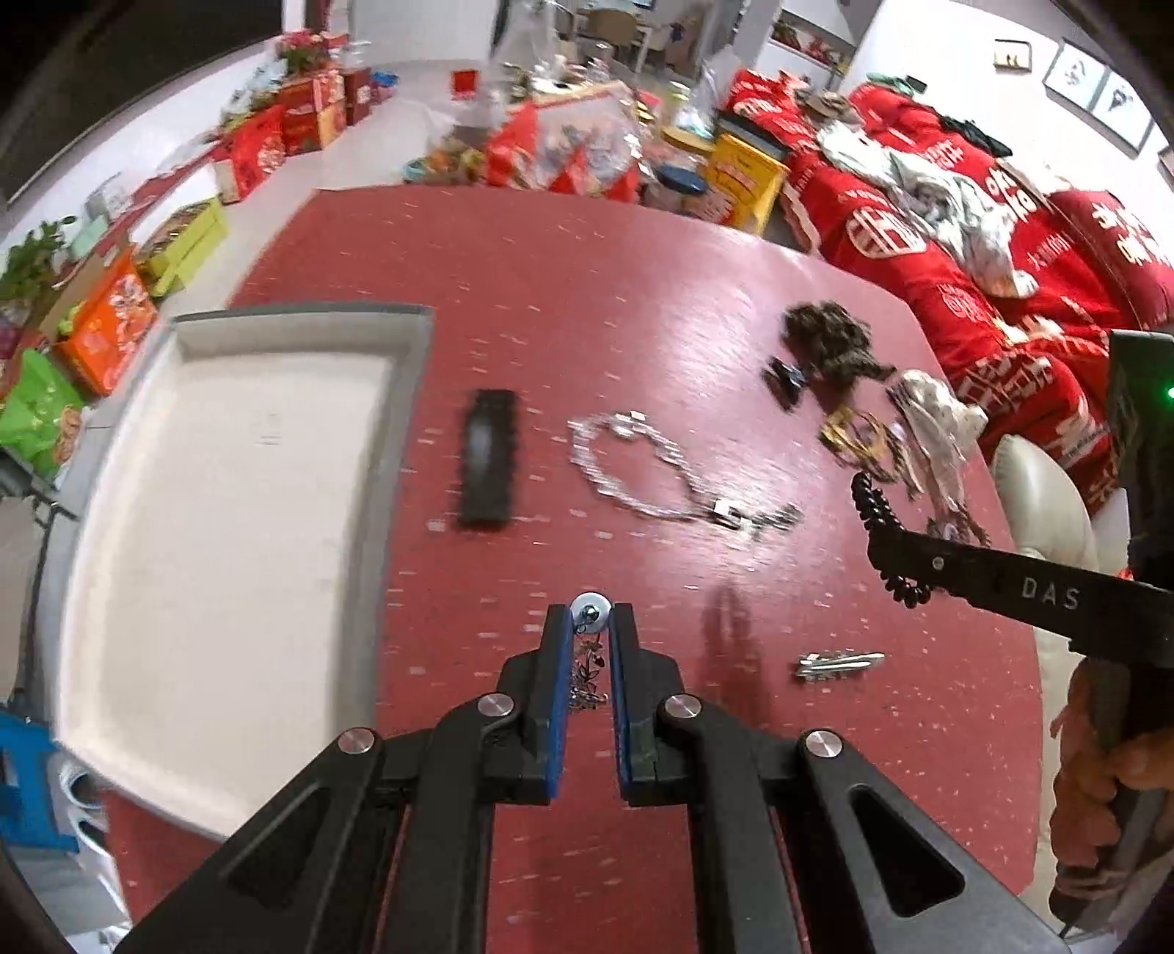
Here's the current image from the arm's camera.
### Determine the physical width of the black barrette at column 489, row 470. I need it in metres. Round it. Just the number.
0.03

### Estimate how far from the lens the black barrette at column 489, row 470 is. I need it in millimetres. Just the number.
232

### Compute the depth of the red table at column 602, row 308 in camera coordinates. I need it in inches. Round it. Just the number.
12

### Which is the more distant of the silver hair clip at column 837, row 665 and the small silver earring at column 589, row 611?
silver hair clip

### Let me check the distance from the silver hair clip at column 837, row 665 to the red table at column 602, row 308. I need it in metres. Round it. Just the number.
0.29

